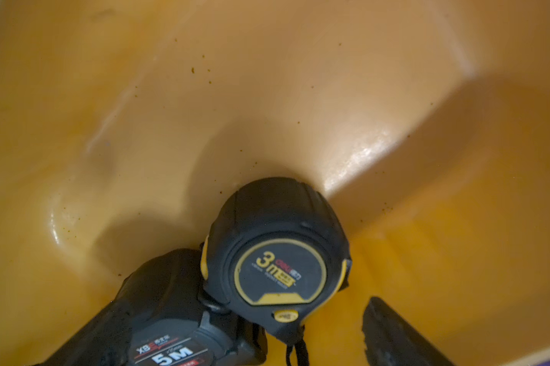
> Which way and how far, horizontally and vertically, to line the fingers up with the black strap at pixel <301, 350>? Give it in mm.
It needs 26 mm right and 44 mm down.
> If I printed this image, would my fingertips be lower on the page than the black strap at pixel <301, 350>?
No.
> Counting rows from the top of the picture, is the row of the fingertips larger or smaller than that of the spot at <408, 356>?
The row number is smaller for the fingertips.
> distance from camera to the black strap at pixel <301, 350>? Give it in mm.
Roughly 125 mm from the viewpoint.
